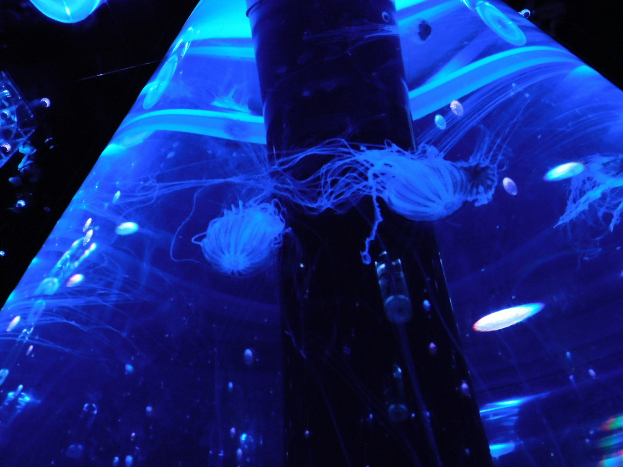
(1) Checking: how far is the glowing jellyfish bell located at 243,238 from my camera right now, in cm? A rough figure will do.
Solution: About 96 cm from the camera.
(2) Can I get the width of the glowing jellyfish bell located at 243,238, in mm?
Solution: It measures about 120 mm.
